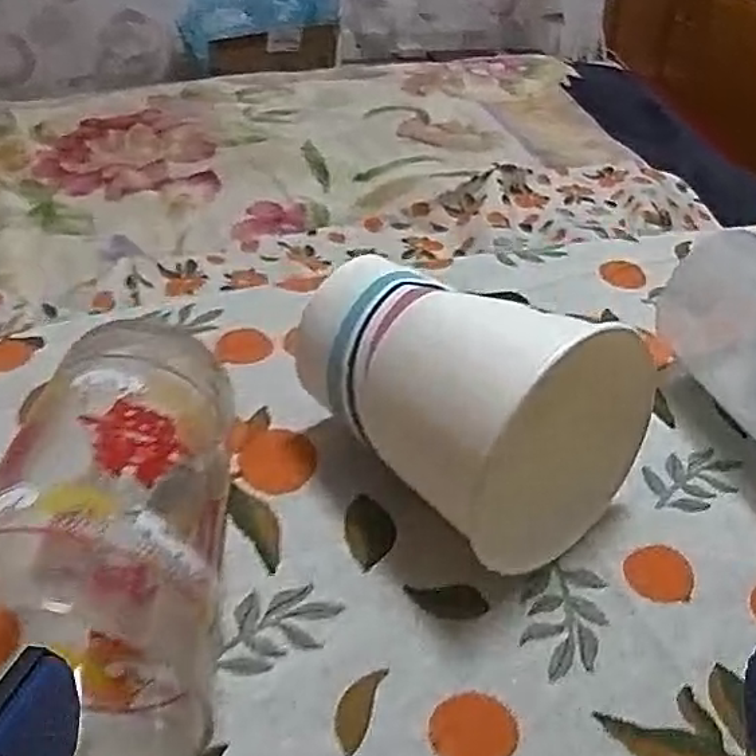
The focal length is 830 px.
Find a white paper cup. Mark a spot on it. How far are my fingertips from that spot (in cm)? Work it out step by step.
Where the fingertips would meet: pixel (413, 632), depth ≈ 13.1 cm
White paper cup: pixel (516, 415), depth ≈ 18.0 cm
Forward = object depth - fingertip depth = 18.0 - 13.1 = 4.9 cm
Right of the fingertips ≈ 2.2 cm
Down from the fingertips ≈ -3.5 cm
Total distance = √(forward² + right² + down²) = √(4.9² + 2.2² + (-3.5)²) = 6.4 cm
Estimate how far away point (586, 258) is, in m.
0.352
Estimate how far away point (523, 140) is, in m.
1.155
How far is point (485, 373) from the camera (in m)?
0.189
